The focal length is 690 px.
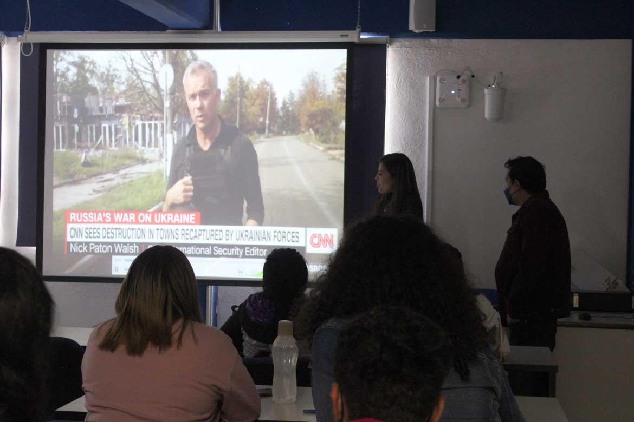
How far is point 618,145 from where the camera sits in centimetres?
420

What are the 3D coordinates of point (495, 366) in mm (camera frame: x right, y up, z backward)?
(363, -317, -1411)

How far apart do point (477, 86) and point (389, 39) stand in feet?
2.04

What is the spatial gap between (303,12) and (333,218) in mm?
1368

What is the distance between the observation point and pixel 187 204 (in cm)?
442

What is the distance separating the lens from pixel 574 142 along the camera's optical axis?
4.22 m

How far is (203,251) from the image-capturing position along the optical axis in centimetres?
441

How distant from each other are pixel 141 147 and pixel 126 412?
2941 mm

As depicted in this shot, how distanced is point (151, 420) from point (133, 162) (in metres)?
2.96

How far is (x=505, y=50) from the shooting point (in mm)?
4258

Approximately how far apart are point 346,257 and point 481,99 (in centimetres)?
306

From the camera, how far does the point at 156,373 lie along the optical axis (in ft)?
5.84

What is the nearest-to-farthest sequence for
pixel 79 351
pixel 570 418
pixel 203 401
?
pixel 203 401, pixel 79 351, pixel 570 418

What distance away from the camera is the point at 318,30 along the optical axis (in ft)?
14.8

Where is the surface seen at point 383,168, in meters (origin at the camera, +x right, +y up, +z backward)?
(0.34, 0.22, -3.56)

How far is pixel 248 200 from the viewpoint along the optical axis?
441 centimetres

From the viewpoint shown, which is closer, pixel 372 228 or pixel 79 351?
pixel 372 228

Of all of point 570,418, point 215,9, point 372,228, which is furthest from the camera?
point 215,9

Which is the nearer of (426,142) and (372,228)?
(372,228)

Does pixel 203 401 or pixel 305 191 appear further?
pixel 305 191

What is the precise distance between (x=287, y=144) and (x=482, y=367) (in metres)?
3.17

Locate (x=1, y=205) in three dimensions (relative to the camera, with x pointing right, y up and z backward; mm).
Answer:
(-2179, 39, -4793)

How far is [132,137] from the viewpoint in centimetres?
450
